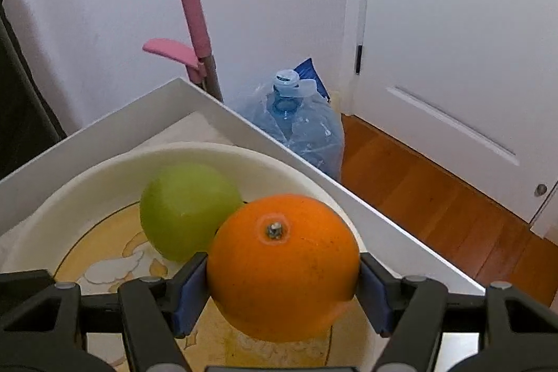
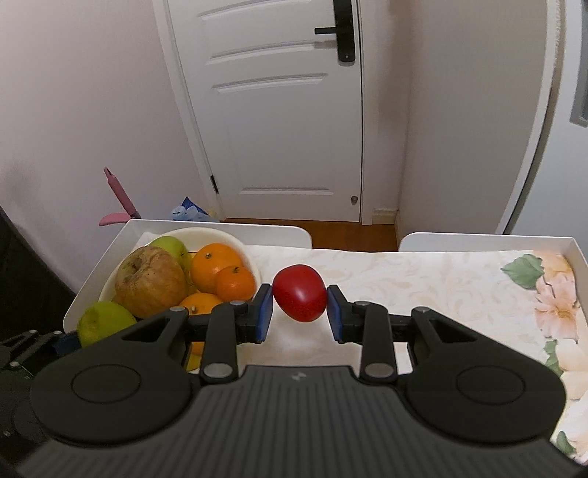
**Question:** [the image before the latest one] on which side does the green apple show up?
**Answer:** Left

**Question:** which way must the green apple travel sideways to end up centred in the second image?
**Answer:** Right

